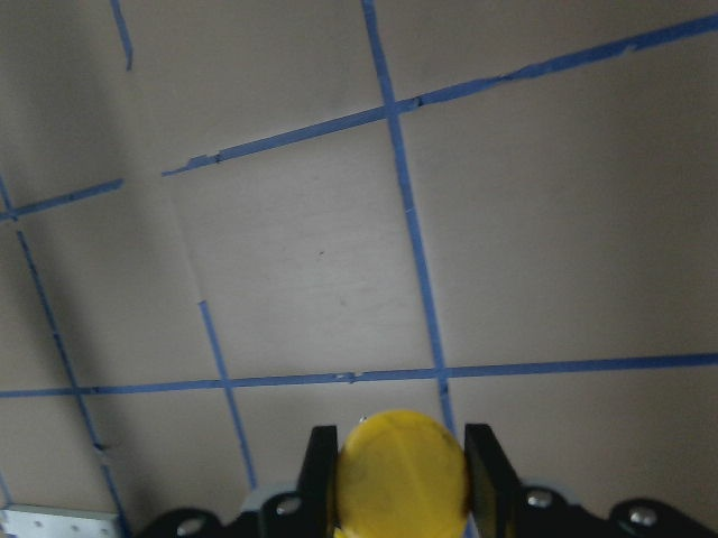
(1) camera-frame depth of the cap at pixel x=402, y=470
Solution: Depth: 13.9 cm.
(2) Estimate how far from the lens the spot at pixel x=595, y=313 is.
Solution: Looks like 42.3 cm.
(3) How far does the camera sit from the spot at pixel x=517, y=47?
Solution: 38.7 cm or so.
